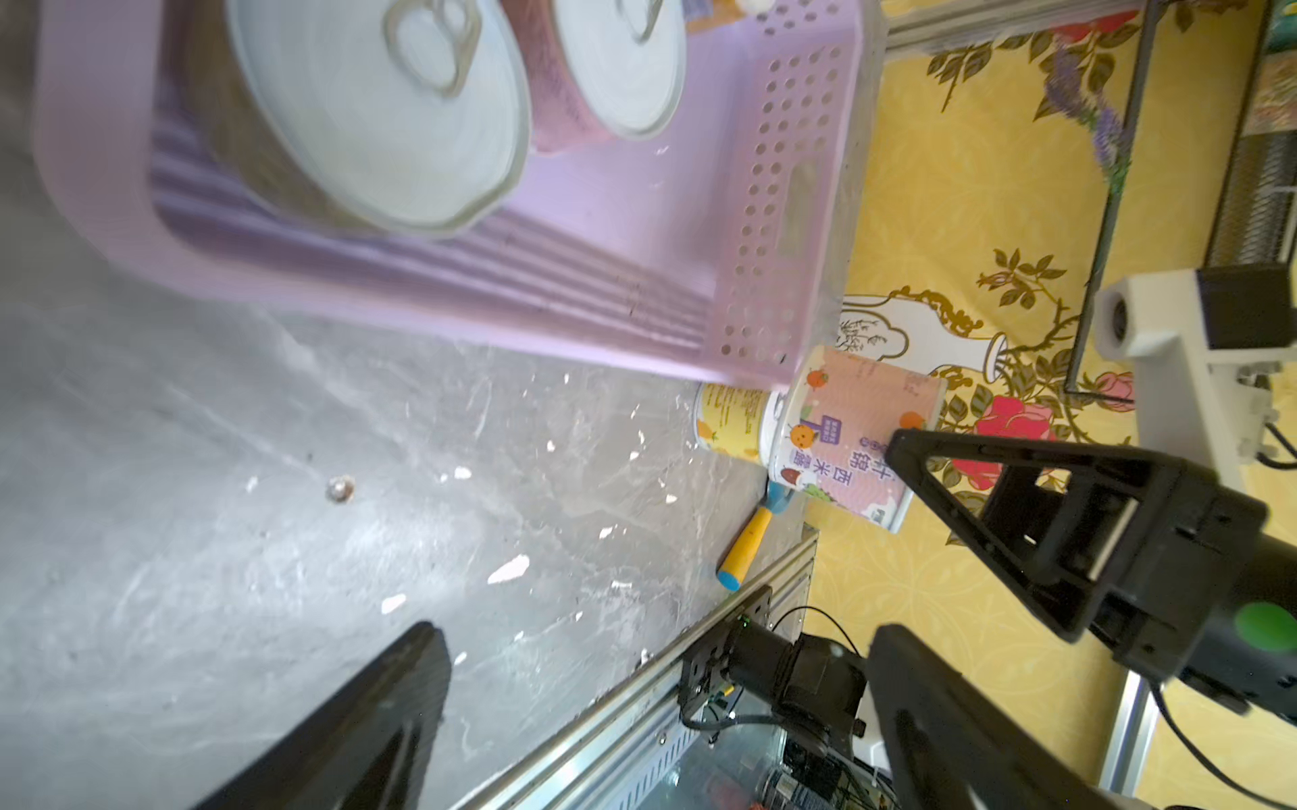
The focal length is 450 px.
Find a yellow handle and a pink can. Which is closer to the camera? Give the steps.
Yellow handle: pixel (731, 572), depth ≈ 46.6 cm
Pink can: pixel (601, 52), depth ≈ 17.2 cm
Compare the depths: 17.2 < 46.6
Answer: pink can
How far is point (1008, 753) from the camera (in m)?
0.061
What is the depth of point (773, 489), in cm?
54.8
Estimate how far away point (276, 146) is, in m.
0.108
